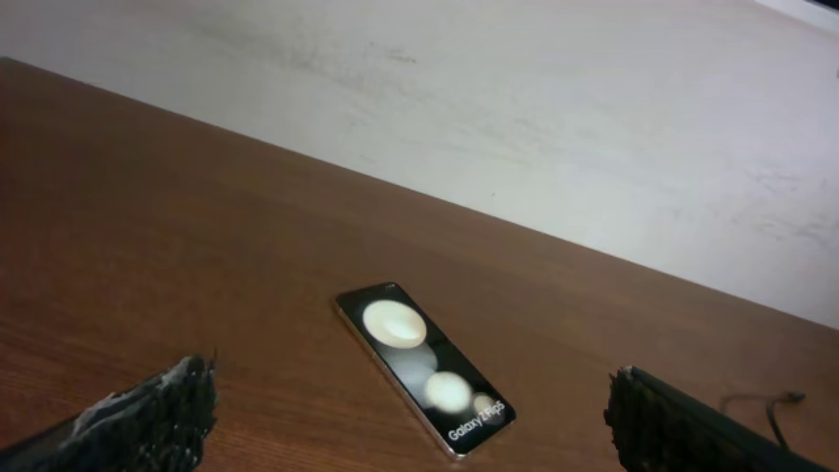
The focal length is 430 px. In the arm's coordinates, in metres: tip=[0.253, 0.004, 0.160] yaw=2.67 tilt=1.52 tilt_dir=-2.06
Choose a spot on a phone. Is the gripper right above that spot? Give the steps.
Phone: pixel (464, 412)
Where the gripper would land: below the picture
Gap right in the picture: about 0.088 m
Gap up in the picture: about 0.140 m
Picture right, in the arm's axes = (cos(yaw), sin(yaw)) = (cos(2.67), sin(2.67)) = (-0.891, 0.454)
Picture up, in the arm's axes = (-sin(yaw), cos(yaw)) = (-0.454, -0.891)
Move = gap right * picture right + gap up * picture up = 0.088 * (-0.891, 0.454) + 0.140 * (-0.454, -0.891) = (-0.142, -0.085) m
New position = tip + move = (0.253, 0.004) + (-0.142, -0.085) = (0.111, -0.081) m
Distance to move = sqrt((-0.142)^2 + (-0.085)^2) = 0.165 m
Lined up (within 0.02 m)? 0.165 >= 0.02, so no
